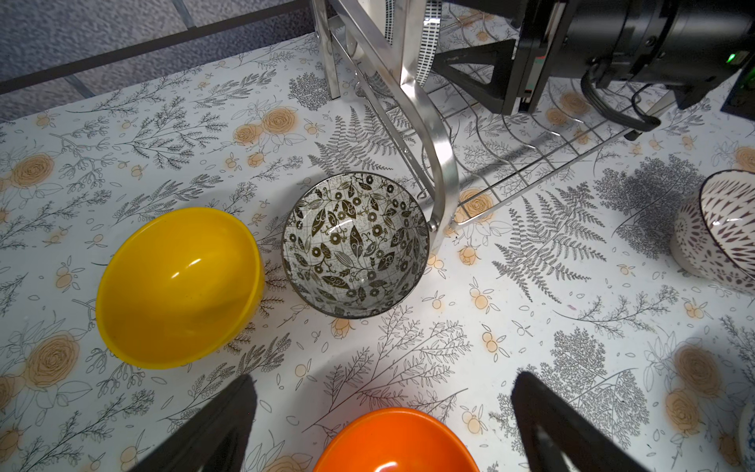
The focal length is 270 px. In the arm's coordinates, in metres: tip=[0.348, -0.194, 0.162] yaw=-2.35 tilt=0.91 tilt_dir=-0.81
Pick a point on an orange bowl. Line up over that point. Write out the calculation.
Orange bowl: pixel (394, 439)
Going straight down, the gripper lands at: (375, 375)
Gap right in the picture ≈ 0.014 m
Gap up in the picture ≈ -0.038 m
Picture right, in the arm's axes = (cos(yaw), sin(yaw)) = (cos(-2.35), sin(-2.35)) = (-0.703, -0.711)
Picture up, in the arm's axes = (-sin(yaw), cos(yaw)) = (0.711, -0.703)
Move = gap right × picture right + gap up × picture up = 0.014 × (-0.703, -0.711) + (-0.038) × (0.711, -0.703) = (-0.037, 0.017) m
New position = tip + move = (0.348, -0.194) + (-0.037, 0.017) = (0.311, -0.177) m
Distance to move = √((-0.037)² + 0.017²) = 0.041 m
Already lined up (within 0.02 m)? 0.041 ≥ 0.02, so no
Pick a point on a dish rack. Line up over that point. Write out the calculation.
Dish rack: pixel (536, 150)
Going straight down, the gripper lands at: (375, 375)
Gap right in the picture ≈ 0.197 m
Gap up in the picture ≈ 0.233 m
Picture right, in the arm's axes = (cos(yaw), sin(yaw)) = (cos(-2.35), sin(-2.35)) = (-0.703, -0.711)
Picture up, in the arm's axes = (-sin(yaw), cos(yaw)) = (0.711, -0.703)
Move = gap right × picture right + gap up × picture up = 0.197 × (-0.703, -0.711) + 0.233 × (0.711, -0.703) = (0.027, -0.304) m
New position = tip + move = (0.348, -0.194) + (0.027, -0.304) = (0.375, -0.498) m
Distance to move = √(0.027² + (-0.304)²) = 0.305 m
Already lined up (within 0.02 m)? 0.305 ≥ 0.02, so no
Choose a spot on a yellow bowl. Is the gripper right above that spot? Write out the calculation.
Yellow bowl: pixel (182, 284)
Going straight down, the gripper lands at: (375, 375)
Gap right in the picture ≈ -0.169 m
Gap up in the picture ≈ 0.069 m
Picture right, in the arm's axes = (cos(yaw), sin(yaw)) = (cos(-2.35), sin(-2.35)) = (-0.703, -0.711)
Picture up, in the arm's axes = (-sin(yaw), cos(yaw)) = (0.711, -0.703)
Move = gap right × picture right + gap up × picture up = -0.169 × (-0.703, -0.711) + 0.069 × (0.711, -0.703) = (0.168, 0.072) m
New position = tip + move = (0.348, -0.194) + (0.168, 0.072) = (0.516, -0.122) m
Distance to move = √(0.168² + 0.072²) = 0.183 m
Lined up (within 0.02 m)? 0.183 ≥ 0.02, so no
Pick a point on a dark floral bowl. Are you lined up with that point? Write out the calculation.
Dark floral bowl: pixel (355, 235)
Going straight down, the gripper lands at: (375, 375)
Gap right in the picture ≈ -0.020 m
Gap up in the picture ≈ 0.118 m
Picture right, in the arm's axes = (cos(yaw), sin(yaw)) = (cos(-2.35), sin(-2.35)) = (-0.703, -0.711)
Picture up, in the arm's axes = (-sin(yaw), cos(yaw)) = (0.711, -0.703)
Move = gap right × picture right + gap up × picture up = -0.020 × (-0.703, -0.711) + 0.118 × (0.711, -0.703) = (0.098, -0.069) m
New position = tip + move = (0.348, -0.194) + (0.098, -0.069) = (0.446, -0.263) m
Distance to move = √(0.098² + (-0.069)²) = 0.120 m
Lined up (within 0.02 m)? 0.120 ≥ 0.02, so no
